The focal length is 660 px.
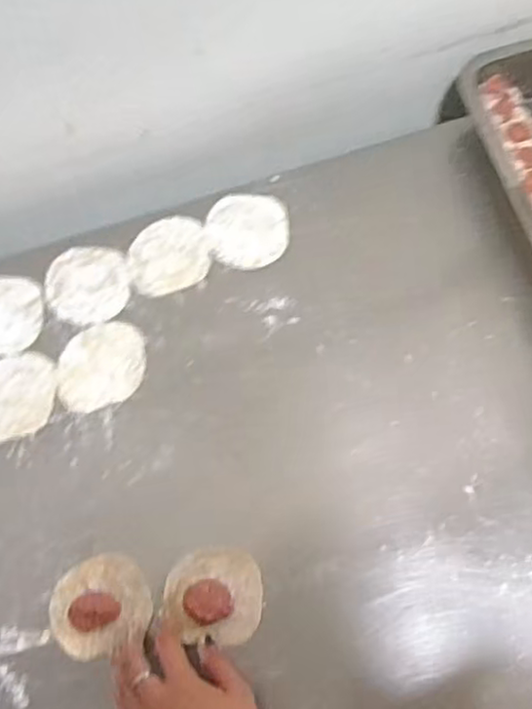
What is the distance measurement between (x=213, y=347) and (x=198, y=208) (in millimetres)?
165

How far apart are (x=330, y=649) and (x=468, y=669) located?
4.37 inches

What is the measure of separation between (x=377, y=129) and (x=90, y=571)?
0.515 m

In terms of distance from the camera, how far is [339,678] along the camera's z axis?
0.490 meters

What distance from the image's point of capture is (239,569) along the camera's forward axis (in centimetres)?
53.8

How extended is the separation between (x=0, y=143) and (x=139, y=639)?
0.451m

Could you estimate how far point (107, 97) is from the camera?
2.165ft

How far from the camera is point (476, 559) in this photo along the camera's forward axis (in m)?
0.508

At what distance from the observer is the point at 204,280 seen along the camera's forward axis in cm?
67.4

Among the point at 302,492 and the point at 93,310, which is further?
the point at 93,310

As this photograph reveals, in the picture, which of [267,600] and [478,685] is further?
[267,600]

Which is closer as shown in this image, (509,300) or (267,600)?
(267,600)

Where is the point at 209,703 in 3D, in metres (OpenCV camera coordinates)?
(-0.041, 0.256, 0.452)

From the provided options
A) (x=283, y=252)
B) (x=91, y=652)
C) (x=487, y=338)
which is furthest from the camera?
(x=283, y=252)

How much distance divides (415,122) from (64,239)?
0.375 m

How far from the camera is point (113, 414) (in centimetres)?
62.1

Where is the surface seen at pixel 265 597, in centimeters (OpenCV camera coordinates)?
(0.1, 20.5, 52.5)

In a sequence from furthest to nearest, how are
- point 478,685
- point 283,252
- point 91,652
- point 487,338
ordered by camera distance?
point 283,252
point 487,338
point 91,652
point 478,685

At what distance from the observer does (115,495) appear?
0.586m

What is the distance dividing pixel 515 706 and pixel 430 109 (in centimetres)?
58.2

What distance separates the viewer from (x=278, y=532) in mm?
548

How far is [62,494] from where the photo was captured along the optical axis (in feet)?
1.937

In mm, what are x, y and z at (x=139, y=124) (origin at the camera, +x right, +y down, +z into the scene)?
(-110, -204, 676)
